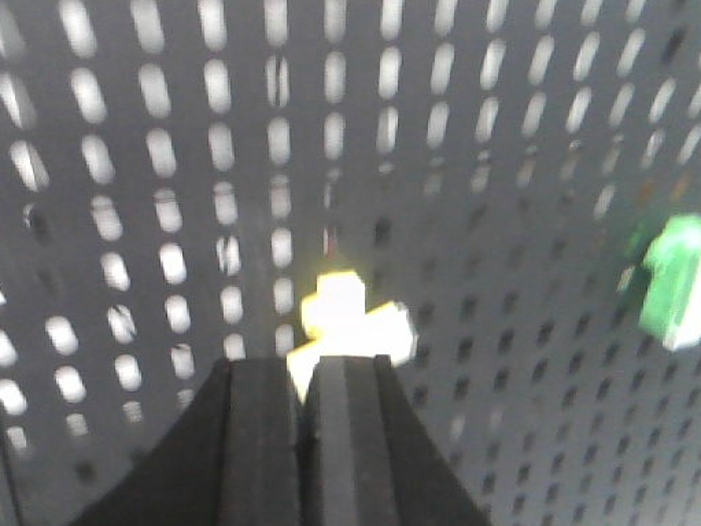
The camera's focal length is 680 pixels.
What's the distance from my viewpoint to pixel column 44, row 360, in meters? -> About 0.187 meters
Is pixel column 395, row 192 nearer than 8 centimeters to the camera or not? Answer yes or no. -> No
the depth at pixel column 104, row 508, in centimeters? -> About 7.2 centimeters
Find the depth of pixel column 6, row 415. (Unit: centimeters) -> About 19.0 centimeters
